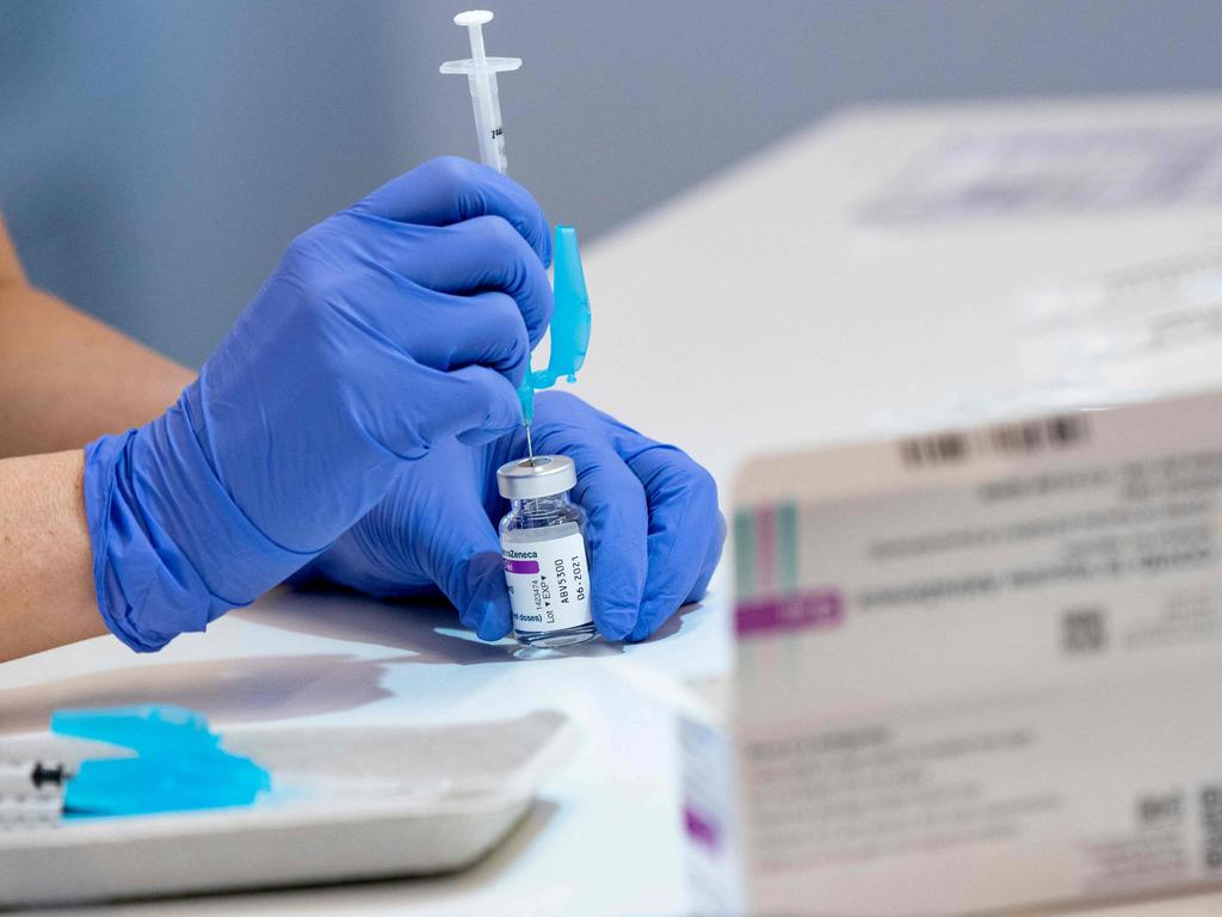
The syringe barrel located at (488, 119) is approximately 6 mm in width.
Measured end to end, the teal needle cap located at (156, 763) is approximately 43 mm.
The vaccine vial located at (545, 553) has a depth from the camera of 486 mm.
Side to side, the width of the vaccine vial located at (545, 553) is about 19 mm.
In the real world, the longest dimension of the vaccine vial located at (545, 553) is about 44 mm.
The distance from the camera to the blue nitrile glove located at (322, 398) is 481 mm.
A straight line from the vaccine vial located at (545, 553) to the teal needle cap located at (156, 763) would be 114 mm long.
